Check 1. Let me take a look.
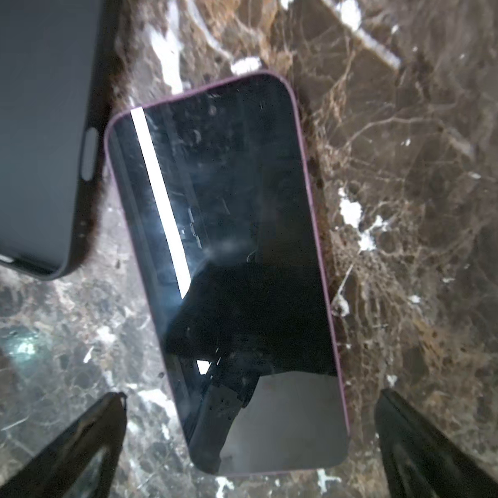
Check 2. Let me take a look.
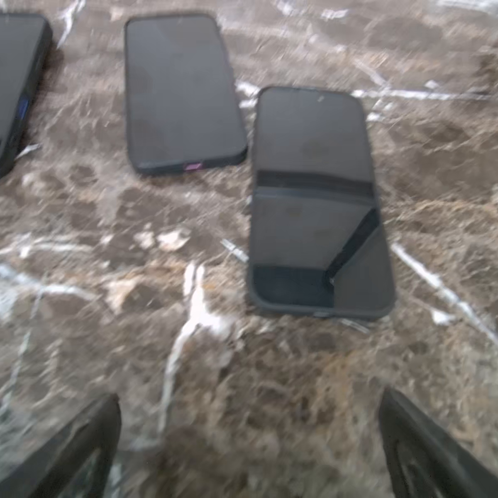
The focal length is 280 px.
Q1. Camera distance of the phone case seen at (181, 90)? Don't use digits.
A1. One hundred ninety millimetres

